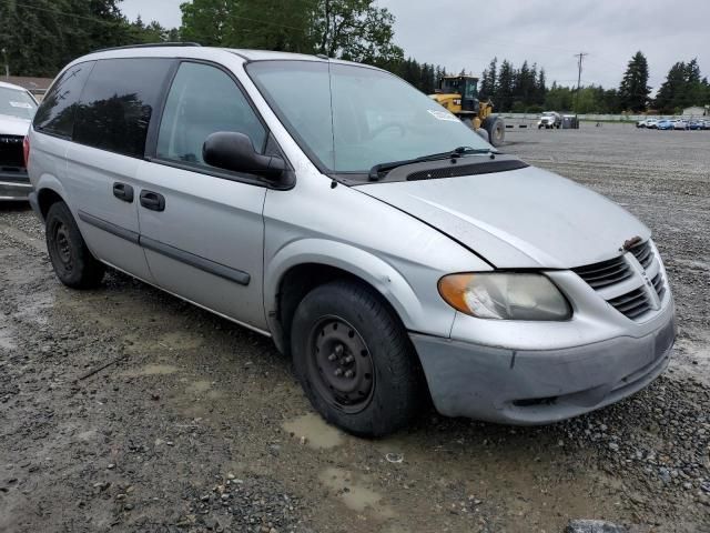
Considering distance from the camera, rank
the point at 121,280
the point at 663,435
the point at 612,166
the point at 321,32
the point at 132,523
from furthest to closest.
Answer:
the point at 321,32, the point at 612,166, the point at 121,280, the point at 663,435, the point at 132,523

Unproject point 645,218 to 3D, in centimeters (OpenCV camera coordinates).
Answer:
(368, -61, 771)

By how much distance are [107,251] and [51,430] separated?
1609mm

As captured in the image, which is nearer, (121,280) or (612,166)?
(121,280)

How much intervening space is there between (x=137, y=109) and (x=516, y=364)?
9.33 feet

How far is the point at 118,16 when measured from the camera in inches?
2980

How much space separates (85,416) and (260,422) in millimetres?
856

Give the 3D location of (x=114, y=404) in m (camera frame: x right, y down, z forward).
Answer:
(-1.22, 0.70, 3.10)

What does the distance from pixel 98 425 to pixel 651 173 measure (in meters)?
13.4

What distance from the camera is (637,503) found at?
2354 millimetres

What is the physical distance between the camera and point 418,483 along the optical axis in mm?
2498

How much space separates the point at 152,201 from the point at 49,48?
68.8 meters

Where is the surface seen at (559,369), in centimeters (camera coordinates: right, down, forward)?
(75, 38, 224)

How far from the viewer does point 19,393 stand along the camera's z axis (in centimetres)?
321

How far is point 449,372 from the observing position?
2.35 m

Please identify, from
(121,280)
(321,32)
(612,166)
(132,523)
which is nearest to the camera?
(132,523)

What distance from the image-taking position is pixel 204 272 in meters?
3.32

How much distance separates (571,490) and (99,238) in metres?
3.33

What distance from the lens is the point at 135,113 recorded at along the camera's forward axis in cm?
380

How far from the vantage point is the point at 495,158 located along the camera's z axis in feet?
11.5

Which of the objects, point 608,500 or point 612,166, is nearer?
point 608,500

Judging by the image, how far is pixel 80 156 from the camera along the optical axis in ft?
13.7

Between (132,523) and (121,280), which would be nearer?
(132,523)
